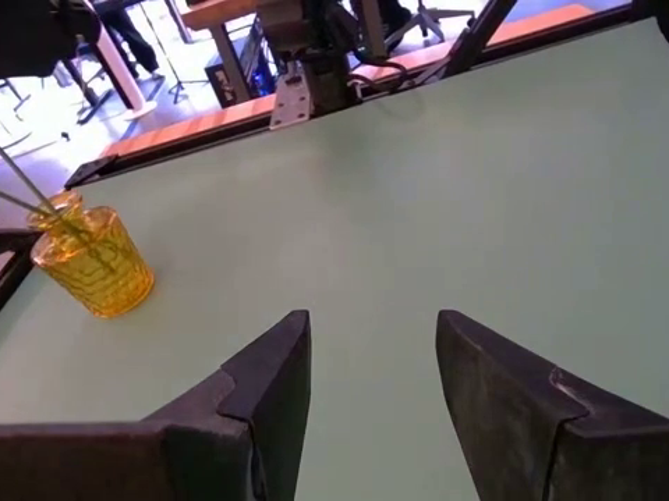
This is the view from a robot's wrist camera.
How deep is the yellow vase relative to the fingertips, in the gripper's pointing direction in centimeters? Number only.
23.2
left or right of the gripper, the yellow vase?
left
